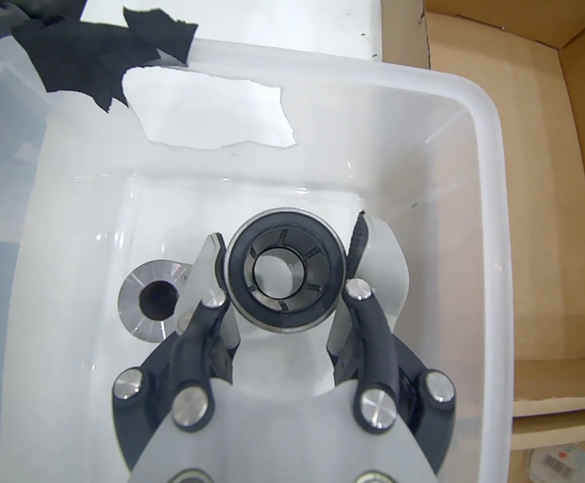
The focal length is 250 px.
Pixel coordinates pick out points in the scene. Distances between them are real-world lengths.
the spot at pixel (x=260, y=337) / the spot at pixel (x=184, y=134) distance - 5.2 in.
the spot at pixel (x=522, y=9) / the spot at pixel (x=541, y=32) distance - 1.6 in.
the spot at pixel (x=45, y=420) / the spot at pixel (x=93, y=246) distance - 4.5 in.
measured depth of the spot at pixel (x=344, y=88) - 3.7 in.
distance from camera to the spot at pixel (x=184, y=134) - 5.2 in.
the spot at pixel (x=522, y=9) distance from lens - 7.7 in.
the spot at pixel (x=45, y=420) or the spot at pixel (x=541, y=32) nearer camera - The spot at pixel (x=45, y=420).
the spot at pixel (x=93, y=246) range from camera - 6.3 in.
